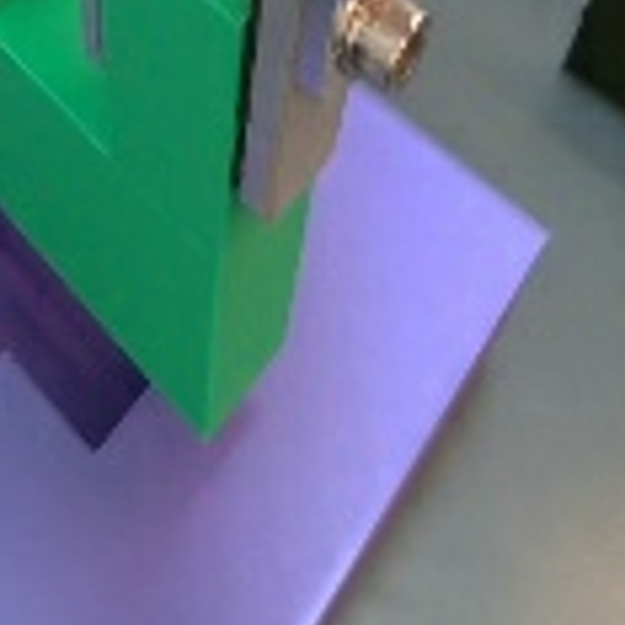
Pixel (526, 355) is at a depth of 31.8 centimeters.
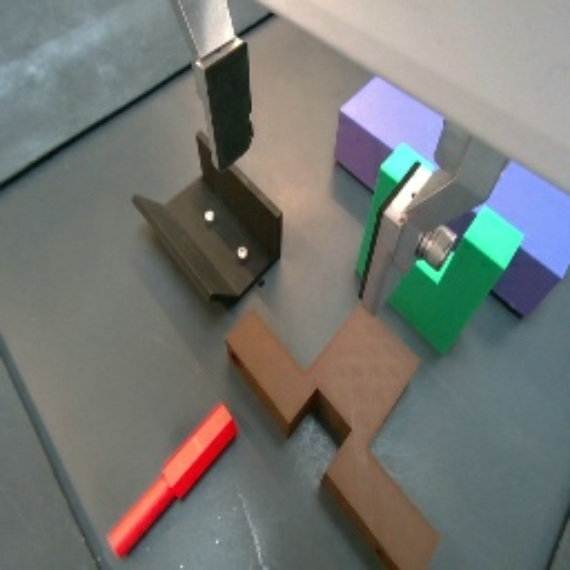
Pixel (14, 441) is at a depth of 25.2 centimeters.
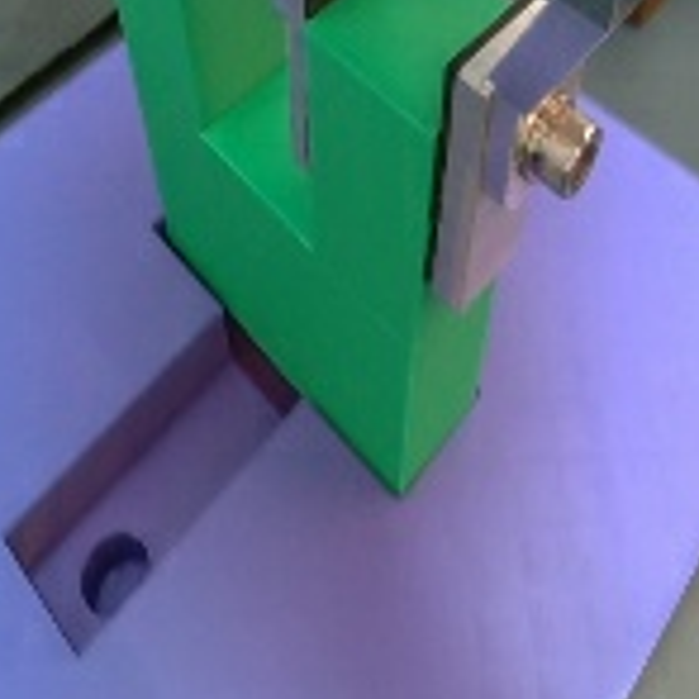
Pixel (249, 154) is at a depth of 18.6 centimeters.
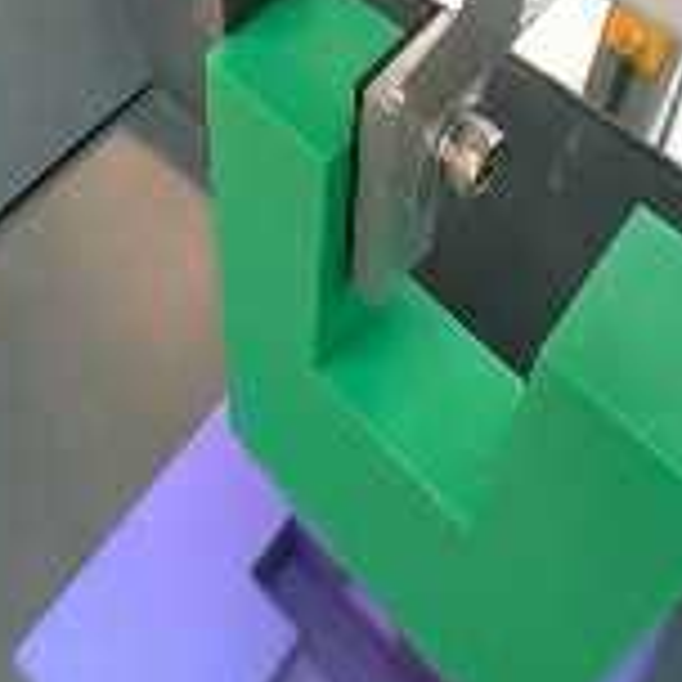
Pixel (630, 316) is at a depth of 11.2 centimeters.
